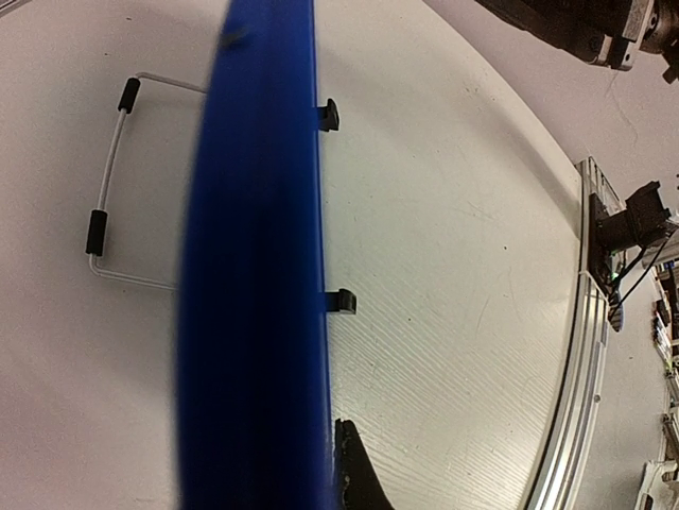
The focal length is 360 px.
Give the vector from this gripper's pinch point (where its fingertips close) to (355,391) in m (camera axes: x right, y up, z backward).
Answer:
(0.018, -0.048, -0.144)

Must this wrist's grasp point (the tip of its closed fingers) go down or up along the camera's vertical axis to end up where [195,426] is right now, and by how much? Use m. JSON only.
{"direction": "down", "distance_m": 0.050}

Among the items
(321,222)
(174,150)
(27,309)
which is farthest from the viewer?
(321,222)

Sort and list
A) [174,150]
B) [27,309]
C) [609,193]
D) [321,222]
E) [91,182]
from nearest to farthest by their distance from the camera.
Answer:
[27,309] < [91,182] < [174,150] < [321,222] < [609,193]

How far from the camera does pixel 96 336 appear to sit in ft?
0.574

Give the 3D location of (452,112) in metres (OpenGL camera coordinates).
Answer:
(0.152, 0.169, -0.412)

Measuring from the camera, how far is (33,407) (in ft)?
0.468

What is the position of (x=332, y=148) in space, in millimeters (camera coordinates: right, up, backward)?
(2, 85, -300)

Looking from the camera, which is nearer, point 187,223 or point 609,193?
point 187,223

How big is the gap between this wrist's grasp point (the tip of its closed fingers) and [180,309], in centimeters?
14.2

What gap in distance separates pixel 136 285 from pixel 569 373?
460 millimetres

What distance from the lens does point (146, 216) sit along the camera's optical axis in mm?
212

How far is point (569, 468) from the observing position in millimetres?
305

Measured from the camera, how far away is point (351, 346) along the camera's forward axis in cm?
24.8

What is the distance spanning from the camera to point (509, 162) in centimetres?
44.1

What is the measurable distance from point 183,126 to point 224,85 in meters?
0.055

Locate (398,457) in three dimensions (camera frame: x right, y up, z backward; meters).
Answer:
(0.050, -0.155, -0.234)

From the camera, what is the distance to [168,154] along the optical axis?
23.1 cm

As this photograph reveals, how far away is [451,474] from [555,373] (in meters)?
0.199

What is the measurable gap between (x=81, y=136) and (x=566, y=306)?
0.548 m

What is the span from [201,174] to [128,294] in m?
0.095

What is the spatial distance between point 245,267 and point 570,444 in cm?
41.0

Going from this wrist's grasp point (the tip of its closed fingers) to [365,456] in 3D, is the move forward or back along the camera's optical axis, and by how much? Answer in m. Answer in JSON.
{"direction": "back", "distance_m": 0.020}

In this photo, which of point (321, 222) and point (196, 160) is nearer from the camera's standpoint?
point (196, 160)

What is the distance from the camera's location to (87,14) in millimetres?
230

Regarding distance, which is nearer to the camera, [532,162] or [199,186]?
[199,186]

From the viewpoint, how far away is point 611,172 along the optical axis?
58.4 cm
